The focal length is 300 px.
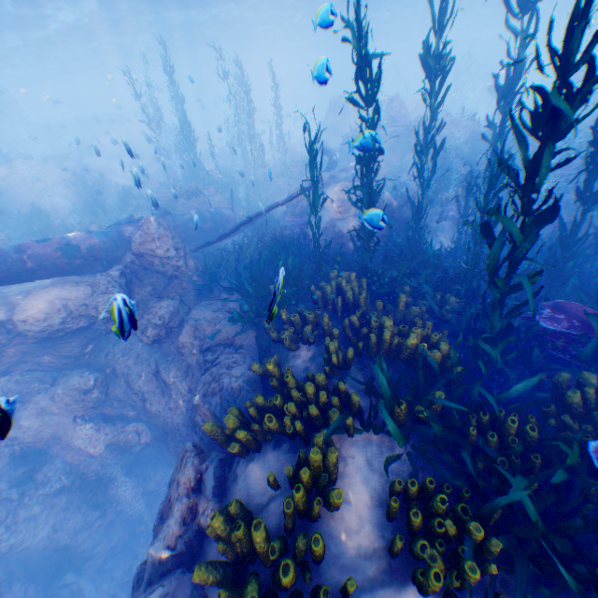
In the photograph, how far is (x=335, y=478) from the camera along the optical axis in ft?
11.9

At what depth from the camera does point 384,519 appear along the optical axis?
11.1 ft

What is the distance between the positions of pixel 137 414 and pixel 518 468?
11039mm

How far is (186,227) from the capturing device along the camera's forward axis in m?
12.0

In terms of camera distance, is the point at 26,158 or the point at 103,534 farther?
the point at 26,158

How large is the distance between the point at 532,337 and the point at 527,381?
1.64m

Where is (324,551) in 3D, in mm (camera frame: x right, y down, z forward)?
(251, 2468, 2920)

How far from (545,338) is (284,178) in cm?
1740

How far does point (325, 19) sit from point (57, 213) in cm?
2073

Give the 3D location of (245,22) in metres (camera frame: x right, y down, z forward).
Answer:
(-5.65, -29.04, 31.45)

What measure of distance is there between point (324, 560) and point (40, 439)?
10459mm

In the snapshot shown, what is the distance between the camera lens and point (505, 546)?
9.37 ft

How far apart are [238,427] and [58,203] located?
76.6ft

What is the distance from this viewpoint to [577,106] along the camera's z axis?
2.95 m

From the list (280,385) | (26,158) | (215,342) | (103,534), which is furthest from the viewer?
(26,158)

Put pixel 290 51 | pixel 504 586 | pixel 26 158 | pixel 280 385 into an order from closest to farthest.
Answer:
pixel 504 586
pixel 280 385
pixel 26 158
pixel 290 51

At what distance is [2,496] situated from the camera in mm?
8812

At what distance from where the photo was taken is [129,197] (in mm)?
22125

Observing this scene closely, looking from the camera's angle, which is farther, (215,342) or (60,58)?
(60,58)

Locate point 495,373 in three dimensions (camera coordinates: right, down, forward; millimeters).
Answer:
(3158, 1193, 4801)

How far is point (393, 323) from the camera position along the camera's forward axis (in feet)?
19.6

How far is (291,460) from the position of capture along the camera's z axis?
3977 mm

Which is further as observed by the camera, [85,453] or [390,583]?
[85,453]
